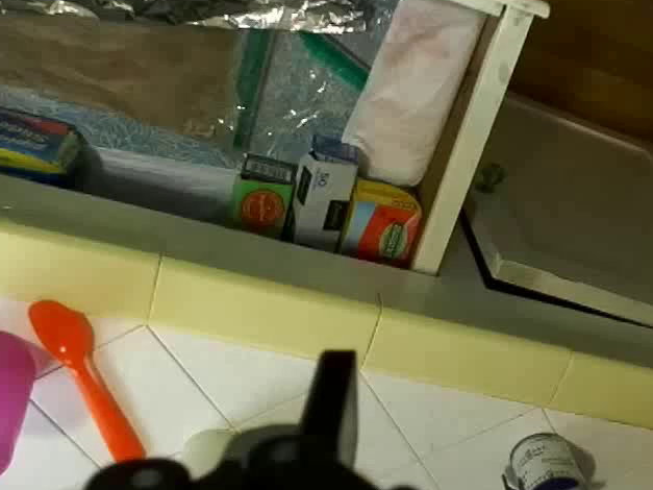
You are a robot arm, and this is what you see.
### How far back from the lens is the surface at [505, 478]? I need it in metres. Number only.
0.595

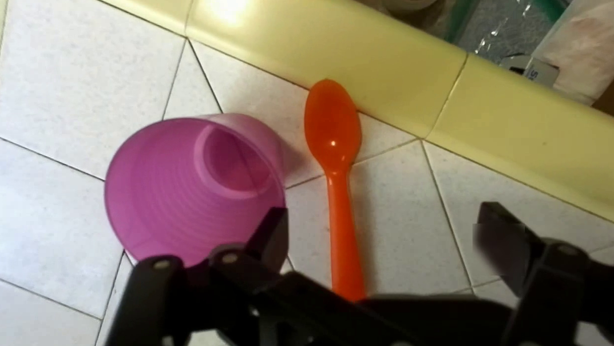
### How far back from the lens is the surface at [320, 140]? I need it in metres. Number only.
0.212

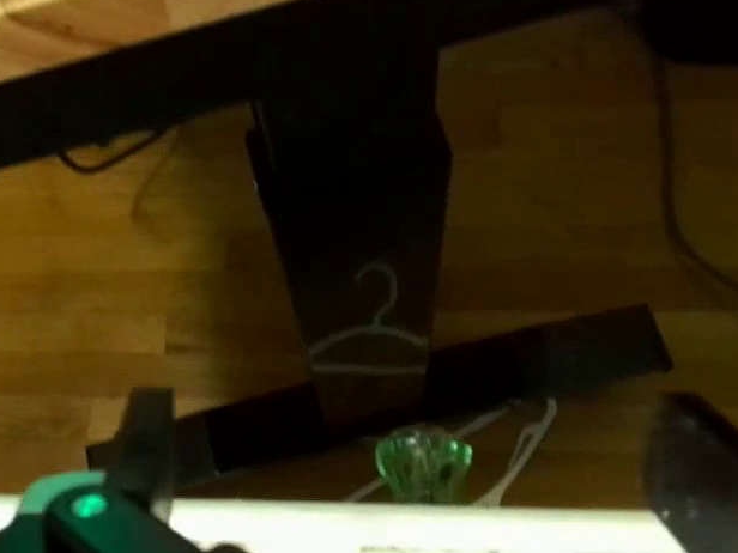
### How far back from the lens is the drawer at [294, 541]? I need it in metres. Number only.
0.236

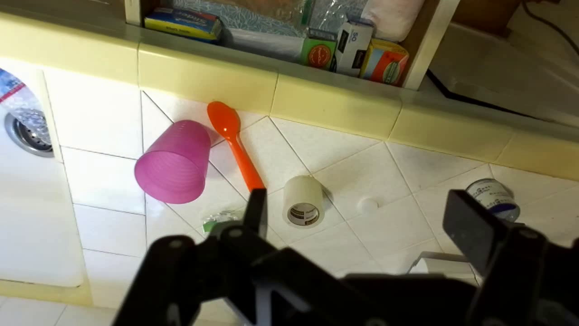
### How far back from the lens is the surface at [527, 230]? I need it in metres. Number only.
0.116

